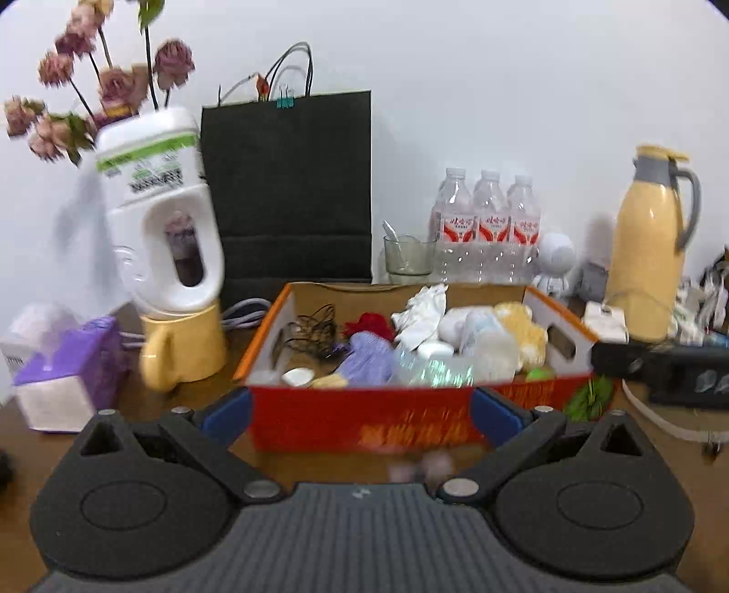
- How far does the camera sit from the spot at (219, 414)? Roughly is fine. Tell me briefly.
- 0.10 m or so.
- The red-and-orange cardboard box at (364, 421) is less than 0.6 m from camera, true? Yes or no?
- Yes
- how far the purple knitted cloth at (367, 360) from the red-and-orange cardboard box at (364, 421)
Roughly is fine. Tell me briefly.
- About 0.12 m apart.
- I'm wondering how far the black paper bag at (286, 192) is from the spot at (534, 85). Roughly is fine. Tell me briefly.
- Roughly 0.48 m in a straight line.
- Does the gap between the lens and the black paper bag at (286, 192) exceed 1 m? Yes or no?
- No
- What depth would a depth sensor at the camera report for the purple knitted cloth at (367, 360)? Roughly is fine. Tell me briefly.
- It's about 0.35 m away.
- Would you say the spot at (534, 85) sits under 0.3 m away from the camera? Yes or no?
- No
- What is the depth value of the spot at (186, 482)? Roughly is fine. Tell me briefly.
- That's 0.06 m.
